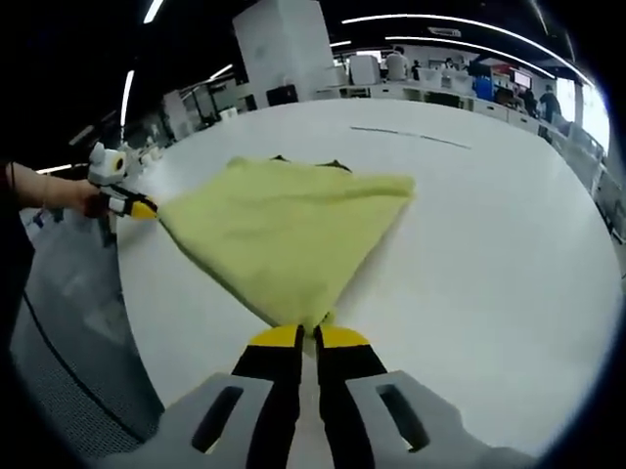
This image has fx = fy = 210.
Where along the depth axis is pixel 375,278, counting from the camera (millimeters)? Approx. 151 mm
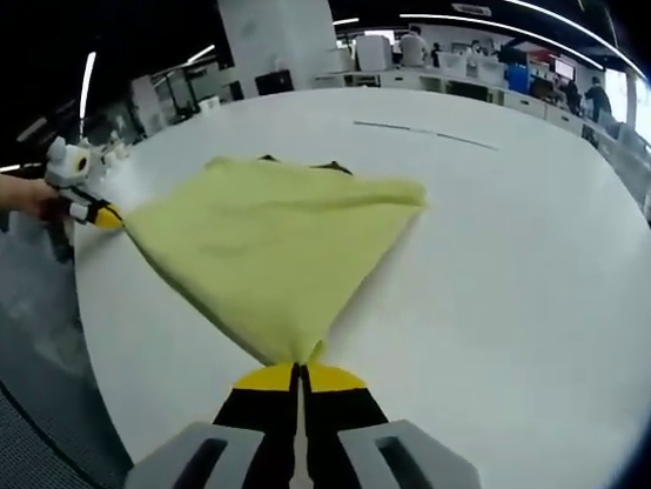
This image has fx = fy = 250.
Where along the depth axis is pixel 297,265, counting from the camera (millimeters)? Approx. 183 mm
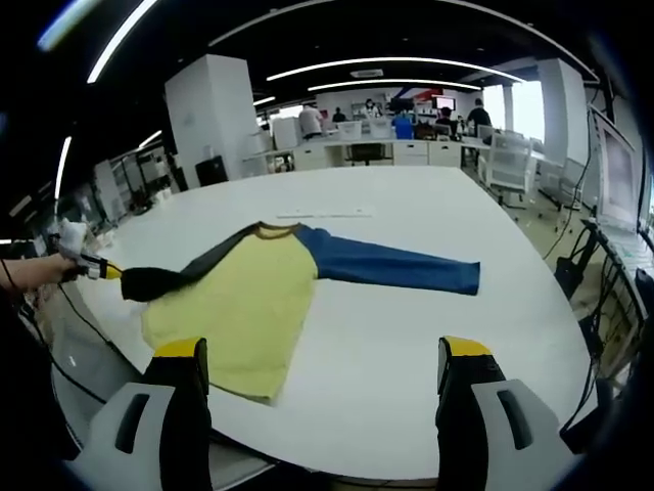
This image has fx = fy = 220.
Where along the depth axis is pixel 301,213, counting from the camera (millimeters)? Approx. 657 mm
